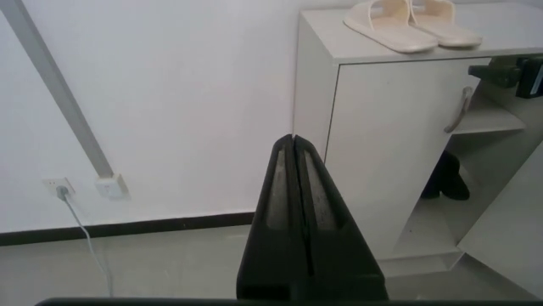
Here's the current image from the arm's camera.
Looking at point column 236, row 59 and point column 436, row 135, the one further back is point column 236, row 59.
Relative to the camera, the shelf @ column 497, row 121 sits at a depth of 63.5 cm.
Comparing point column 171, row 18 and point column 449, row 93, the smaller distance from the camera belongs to point column 449, row 93.
